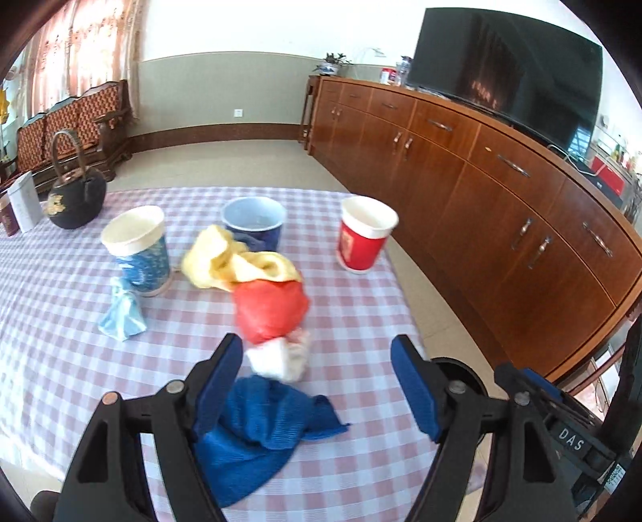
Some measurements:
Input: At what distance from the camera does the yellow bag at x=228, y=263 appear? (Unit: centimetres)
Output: 22.7
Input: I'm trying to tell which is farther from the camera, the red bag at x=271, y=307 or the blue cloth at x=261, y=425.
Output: red bag
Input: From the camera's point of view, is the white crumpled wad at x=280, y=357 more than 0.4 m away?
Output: no
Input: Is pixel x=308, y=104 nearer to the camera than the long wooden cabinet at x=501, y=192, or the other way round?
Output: long wooden cabinet at x=501, y=192
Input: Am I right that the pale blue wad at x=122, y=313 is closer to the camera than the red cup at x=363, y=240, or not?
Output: yes
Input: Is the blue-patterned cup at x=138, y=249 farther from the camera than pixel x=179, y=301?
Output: no
